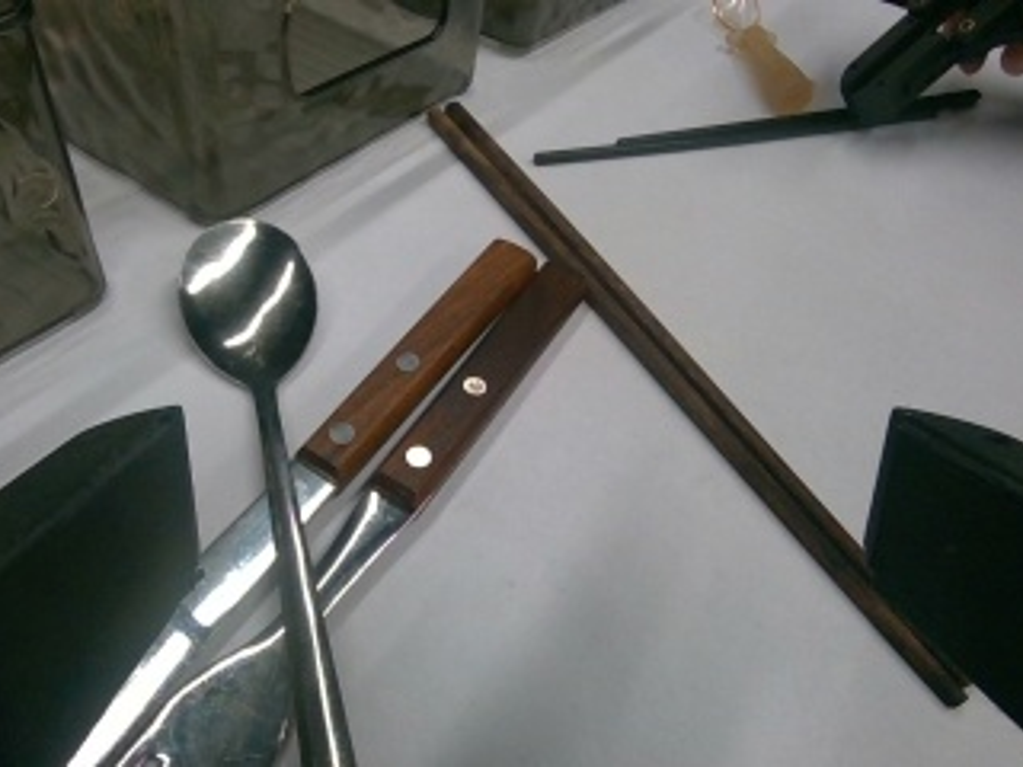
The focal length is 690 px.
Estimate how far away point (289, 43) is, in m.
0.201
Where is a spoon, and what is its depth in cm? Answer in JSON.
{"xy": [247, 286], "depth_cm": 18.6}
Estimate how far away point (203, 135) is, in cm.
19.6
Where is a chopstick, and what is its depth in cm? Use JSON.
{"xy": [672, 365], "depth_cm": 20.0}
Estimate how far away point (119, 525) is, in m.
0.068
